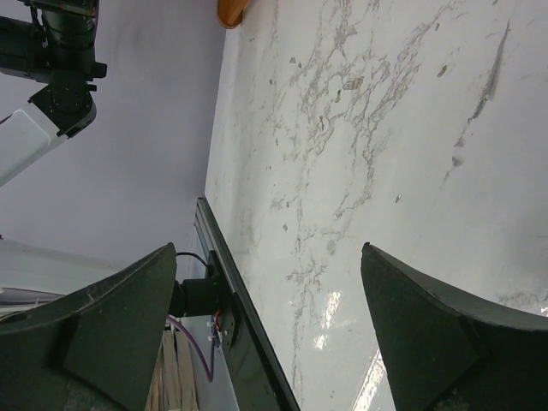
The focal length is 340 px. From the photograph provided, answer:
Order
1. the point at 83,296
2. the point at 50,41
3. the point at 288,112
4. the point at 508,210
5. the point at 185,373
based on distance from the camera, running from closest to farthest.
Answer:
the point at 83,296 → the point at 508,210 → the point at 288,112 → the point at 50,41 → the point at 185,373

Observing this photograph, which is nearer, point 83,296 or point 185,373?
point 83,296

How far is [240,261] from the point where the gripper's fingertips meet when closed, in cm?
37.7

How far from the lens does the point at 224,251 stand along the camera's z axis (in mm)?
609

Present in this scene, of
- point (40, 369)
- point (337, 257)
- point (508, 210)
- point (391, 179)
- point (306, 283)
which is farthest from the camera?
point (306, 283)

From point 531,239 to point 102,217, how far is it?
0.806m

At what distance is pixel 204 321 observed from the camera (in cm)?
68.2

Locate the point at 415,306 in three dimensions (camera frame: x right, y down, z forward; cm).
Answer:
(4.0, 2.8, 9.3)

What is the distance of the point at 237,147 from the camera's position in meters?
0.547

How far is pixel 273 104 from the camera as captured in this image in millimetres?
415

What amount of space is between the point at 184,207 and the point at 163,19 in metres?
0.410

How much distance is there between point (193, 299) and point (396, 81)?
0.455 meters

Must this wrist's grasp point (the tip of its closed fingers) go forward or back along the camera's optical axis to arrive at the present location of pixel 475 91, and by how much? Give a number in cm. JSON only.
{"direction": "forward", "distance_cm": 2.1}

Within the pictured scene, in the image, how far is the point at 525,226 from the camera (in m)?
0.146

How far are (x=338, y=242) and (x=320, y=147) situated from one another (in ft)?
0.297

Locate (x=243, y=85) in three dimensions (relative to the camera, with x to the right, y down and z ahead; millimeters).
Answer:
(-45, -192, 529)

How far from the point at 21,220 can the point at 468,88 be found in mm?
848

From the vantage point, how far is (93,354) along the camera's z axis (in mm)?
81

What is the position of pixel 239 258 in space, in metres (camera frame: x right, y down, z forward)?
(-0.051, 0.081, 0.523)

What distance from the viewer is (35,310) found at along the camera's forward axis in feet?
0.270

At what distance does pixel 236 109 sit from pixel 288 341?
37.5 centimetres

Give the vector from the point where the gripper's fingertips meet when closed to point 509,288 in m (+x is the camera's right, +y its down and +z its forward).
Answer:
(0.110, 0.017, 0.003)

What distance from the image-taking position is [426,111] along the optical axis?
0.198 metres

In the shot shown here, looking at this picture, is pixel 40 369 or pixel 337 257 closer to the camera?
pixel 40 369

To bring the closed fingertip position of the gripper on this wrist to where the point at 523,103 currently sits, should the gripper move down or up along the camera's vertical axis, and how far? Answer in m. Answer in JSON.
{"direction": "up", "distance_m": 0.067}

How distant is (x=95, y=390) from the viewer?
8.1 cm

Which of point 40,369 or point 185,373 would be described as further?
point 185,373
